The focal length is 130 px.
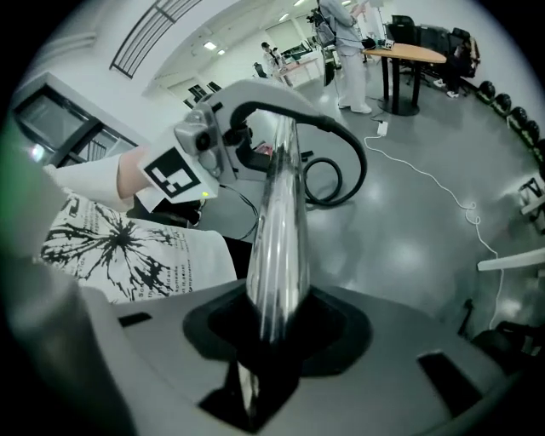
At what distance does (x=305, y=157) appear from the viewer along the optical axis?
1.361 m

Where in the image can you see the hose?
(364, 162)

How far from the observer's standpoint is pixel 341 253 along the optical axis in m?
0.899

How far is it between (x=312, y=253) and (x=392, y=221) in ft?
2.232

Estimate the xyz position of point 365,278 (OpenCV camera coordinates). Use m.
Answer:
(0.622, 0.440, 0.750)

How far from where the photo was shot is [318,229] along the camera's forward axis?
104.8cm

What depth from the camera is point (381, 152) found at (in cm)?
95.9

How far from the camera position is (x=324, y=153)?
1.278 m

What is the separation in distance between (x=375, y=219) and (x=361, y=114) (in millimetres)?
1402

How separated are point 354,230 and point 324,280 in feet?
1.468

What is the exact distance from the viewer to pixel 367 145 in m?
1.051

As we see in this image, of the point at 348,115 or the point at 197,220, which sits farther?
the point at 197,220

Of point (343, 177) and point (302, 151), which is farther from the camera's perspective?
point (302, 151)

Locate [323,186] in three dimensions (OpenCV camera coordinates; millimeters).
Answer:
(433, -288, 1163)

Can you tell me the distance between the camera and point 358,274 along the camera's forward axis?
783mm

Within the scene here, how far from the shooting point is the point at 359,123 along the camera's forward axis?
3.848 ft

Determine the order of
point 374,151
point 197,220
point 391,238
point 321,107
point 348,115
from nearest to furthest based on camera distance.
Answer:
point 391,238, point 374,151, point 348,115, point 321,107, point 197,220

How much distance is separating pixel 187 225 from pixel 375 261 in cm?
290.9
